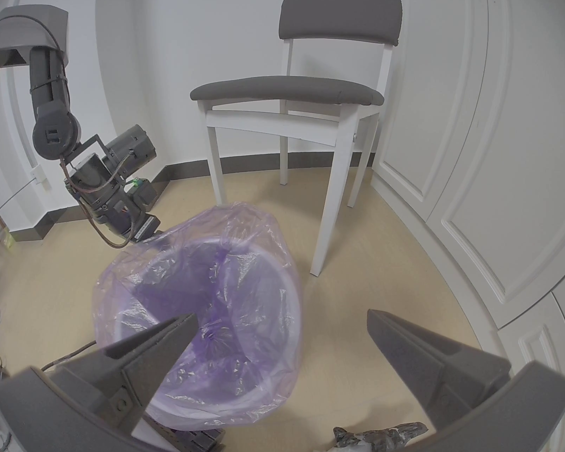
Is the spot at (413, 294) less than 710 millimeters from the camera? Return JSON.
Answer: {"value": true}
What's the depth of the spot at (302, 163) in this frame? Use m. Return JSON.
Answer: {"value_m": 0.946}
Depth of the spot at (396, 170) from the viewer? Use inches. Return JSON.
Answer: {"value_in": 26.0}
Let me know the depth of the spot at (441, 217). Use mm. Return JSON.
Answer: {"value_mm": 454}
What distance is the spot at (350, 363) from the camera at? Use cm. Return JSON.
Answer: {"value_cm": 32.3}
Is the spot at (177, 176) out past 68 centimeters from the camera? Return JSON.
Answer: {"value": true}
